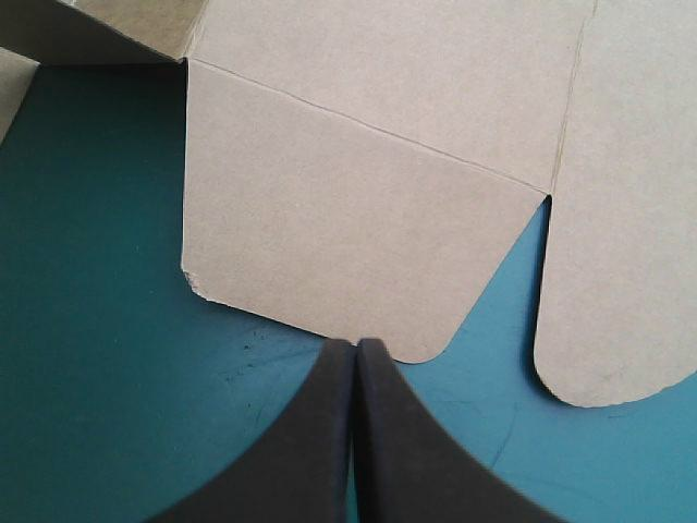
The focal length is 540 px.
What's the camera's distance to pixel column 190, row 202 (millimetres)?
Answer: 254 mm
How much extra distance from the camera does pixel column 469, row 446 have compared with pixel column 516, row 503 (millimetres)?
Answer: 171 mm
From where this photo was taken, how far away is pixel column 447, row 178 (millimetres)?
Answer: 263 mm
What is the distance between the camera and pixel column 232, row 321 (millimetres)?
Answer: 246 mm
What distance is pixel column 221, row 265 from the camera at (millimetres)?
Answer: 249 mm
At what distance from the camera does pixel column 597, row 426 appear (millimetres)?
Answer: 238 mm
